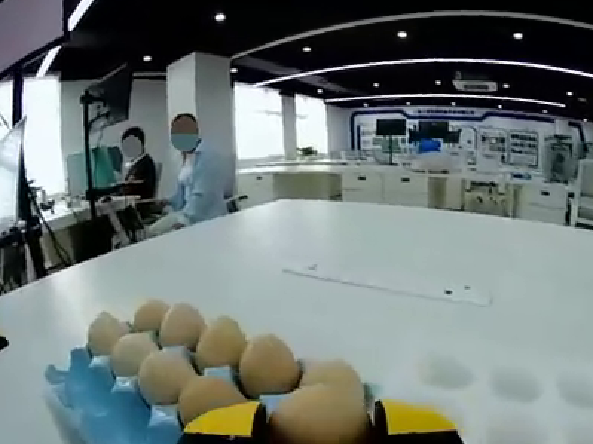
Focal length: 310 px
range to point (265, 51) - 4765 millimetres
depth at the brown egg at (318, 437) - 85 millimetres
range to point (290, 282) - 430 millimetres
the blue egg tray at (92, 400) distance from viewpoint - 173 millimetres
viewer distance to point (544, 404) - 124 millimetres
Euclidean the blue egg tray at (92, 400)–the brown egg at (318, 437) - 196 millimetres
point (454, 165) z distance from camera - 2510 millimetres
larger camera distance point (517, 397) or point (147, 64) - point (147, 64)
